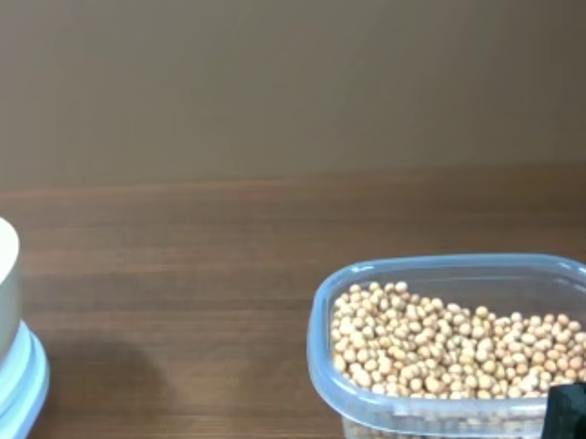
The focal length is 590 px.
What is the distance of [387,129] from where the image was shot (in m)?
0.610

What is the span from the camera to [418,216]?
0.536 meters

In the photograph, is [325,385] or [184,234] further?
[184,234]

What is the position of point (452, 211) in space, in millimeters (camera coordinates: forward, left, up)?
(543, -146, 8)

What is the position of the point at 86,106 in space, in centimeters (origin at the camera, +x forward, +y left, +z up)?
(60.3, 21.6, 11.8)

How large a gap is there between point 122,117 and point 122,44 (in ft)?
0.250

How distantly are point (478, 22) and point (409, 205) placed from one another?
7.35 inches

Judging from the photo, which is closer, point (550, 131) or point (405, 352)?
point (405, 352)

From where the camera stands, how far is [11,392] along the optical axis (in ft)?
1.061

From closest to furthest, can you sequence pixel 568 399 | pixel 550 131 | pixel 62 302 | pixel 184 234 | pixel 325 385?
pixel 568 399 → pixel 325 385 → pixel 62 302 → pixel 184 234 → pixel 550 131

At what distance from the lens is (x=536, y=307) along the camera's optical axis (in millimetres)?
336

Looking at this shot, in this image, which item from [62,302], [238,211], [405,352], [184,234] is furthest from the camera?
[238,211]

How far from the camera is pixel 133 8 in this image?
0.553 metres

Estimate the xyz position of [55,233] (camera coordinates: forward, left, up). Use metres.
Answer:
(0.550, 0.225, -0.013)

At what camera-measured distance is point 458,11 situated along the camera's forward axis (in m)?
0.551

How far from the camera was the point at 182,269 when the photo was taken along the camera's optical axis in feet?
1.580

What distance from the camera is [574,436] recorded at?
92mm

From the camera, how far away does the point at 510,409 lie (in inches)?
9.45

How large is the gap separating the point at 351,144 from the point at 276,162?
8.1cm

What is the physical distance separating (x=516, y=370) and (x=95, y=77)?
478 millimetres

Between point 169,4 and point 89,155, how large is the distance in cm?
18.7

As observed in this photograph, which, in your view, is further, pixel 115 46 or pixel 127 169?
pixel 127 169

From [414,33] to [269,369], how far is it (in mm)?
357
